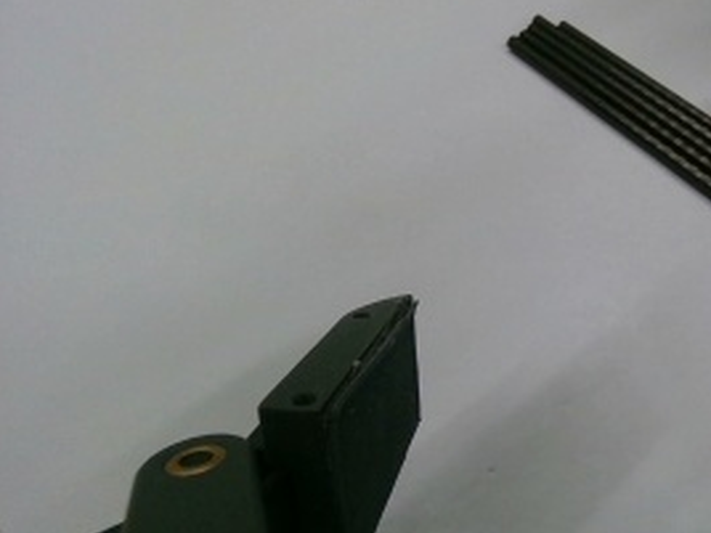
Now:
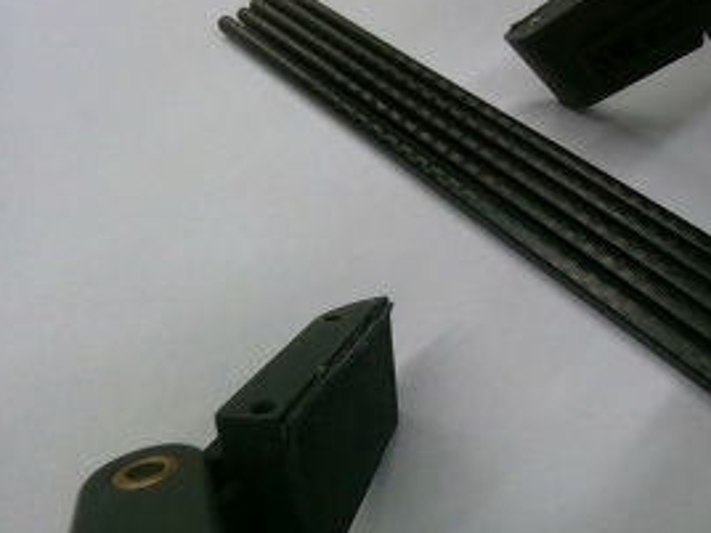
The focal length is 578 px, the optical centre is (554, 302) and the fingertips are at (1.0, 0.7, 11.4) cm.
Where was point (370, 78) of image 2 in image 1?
[628, 93]
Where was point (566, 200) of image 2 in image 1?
out of view
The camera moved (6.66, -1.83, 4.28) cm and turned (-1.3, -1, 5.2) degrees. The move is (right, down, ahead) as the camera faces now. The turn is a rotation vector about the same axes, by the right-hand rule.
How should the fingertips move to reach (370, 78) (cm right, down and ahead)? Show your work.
Same point in image 1: (628, 93)
Lens distortion: small
Corrected for the turn = (628, 93) rotated by (1.3, 1, -5.2) degrees = (619, 71)
Parallax in x = 619 - 370 = 249 px
Pixels from centre = 619 - 554 = 65 px
Depth = (focal length · move right - pixels from centre · move ahead) / parallax = (578 · 6.66 - 65 · 4.28) / 249 = (3849.48 - 278.2) / 249 = 3571.28 / 249 = 14.3 cm
Right of the camera = (x - centre x) · depth / focal length = (370 - 554) · 14.3 / 578 = -4.6 cm
Down from the camera = (y - centre y) · depth / focal length = (78 - 302) · 14.3 / 578 = -5.5 cm
From the fingertips = (right, down, depth) - fingertips = (-4.6, -5.5, 14.3) - (1.0, 0.7, 11.4) = (-5.6, -6.2, 2.9) cm
Between the fingers? no
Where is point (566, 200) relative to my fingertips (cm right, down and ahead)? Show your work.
Same point in image 1: out of view, so can't triangulate
Estimated depth ≈ 12.8 cm
Right of the camera = (x - centre x) · depth / focal length = (566 - 554) · 12.8 / 578 = 0.3 cm
Down from the camera = (y - centre y) · depth / focal length = (200 - 302) · 12.8 / 578 = -2.3 cm
From the fingertips = (right, down, depth) - fingertips = (0.3, -2.3, 12.8) - (1.0, 0.7, 11.4) = (-0.7, -3.0, 1.4) cm
Between the fingers? no
